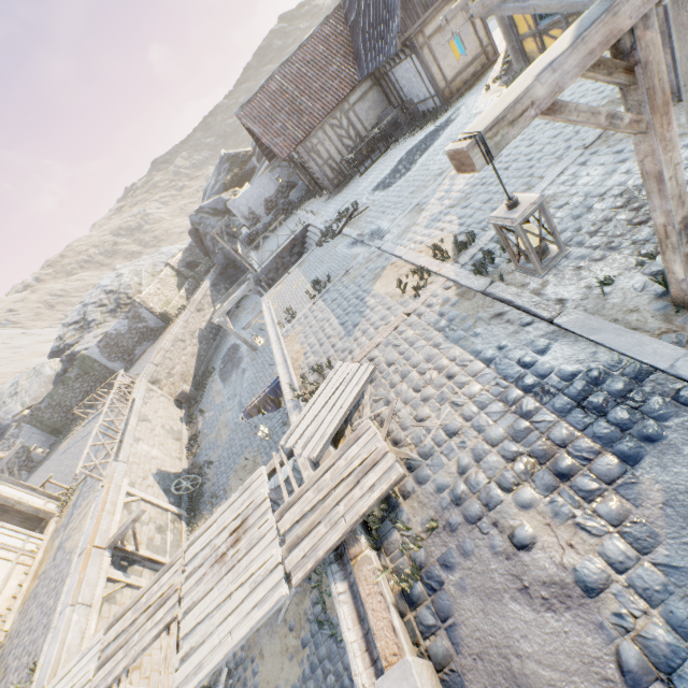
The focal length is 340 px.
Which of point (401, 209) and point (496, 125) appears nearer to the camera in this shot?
point (496, 125)

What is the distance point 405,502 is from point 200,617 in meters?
3.49

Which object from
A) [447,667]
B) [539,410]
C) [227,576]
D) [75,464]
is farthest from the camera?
[75,464]

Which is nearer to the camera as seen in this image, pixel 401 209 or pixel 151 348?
pixel 401 209

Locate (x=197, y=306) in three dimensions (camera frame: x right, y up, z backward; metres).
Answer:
(-11.89, 3.01, -27.88)

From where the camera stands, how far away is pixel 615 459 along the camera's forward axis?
10.5ft

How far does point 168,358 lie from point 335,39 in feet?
69.2

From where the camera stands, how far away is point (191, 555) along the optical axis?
6000 millimetres

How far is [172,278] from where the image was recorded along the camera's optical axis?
31656 millimetres

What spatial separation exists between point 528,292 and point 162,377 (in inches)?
904

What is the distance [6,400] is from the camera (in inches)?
1151

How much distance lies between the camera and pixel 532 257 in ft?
8.11

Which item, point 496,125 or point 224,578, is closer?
point 496,125

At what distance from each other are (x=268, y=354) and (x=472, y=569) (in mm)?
17053

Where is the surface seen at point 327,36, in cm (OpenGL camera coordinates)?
(-87, 1599, -1786)

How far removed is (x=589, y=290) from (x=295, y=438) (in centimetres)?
511

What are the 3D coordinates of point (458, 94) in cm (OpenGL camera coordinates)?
(475, 1036, -1426)

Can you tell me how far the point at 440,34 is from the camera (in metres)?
13.7

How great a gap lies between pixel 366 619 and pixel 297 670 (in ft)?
17.9

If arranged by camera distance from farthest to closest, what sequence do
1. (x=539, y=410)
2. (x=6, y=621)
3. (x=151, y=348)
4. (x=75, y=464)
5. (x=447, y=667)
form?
1. (x=151, y=348)
2. (x=75, y=464)
3. (x=6, y=621)
4. (x=539, y=410)
5. (x=447, y=667)

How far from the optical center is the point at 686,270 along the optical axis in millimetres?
3266

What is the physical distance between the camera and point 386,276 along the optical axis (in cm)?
852

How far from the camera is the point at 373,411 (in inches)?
226
